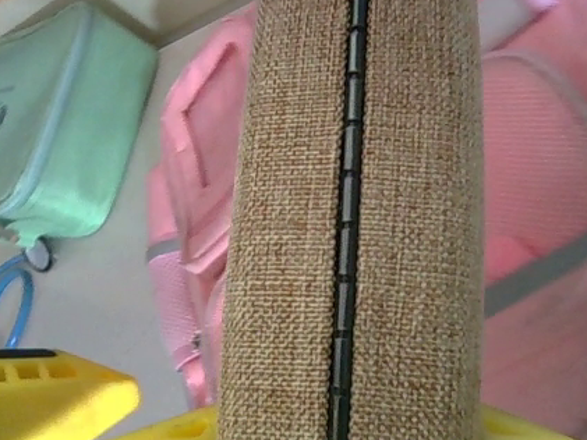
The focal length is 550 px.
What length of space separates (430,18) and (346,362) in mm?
45

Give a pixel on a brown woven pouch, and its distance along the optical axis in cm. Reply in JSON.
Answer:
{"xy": [353, 223], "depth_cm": 6.7}

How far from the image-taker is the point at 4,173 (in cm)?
53.0

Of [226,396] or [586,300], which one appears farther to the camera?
[586,300]

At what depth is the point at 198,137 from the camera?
39.1 cm

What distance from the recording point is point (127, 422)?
0.438 m

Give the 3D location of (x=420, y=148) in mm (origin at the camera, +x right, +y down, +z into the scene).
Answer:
(16, -9, 67)

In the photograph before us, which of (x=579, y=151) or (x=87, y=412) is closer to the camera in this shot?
(x=579, y=151)

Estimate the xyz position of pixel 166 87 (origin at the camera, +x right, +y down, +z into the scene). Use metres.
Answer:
(-0.131, -0.138, 0.583)

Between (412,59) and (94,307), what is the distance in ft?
1.679

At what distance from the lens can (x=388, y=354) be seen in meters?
0.064

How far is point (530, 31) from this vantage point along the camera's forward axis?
8.31 inches

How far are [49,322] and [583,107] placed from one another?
0.544 meters

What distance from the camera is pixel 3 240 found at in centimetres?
57.0

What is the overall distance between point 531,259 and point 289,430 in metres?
0.125

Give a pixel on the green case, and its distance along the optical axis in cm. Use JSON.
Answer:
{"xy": [39, 130], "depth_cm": 51.4}

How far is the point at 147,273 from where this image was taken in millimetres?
491

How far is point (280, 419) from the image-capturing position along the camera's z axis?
6.5 cm

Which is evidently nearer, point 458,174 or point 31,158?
point 458,174
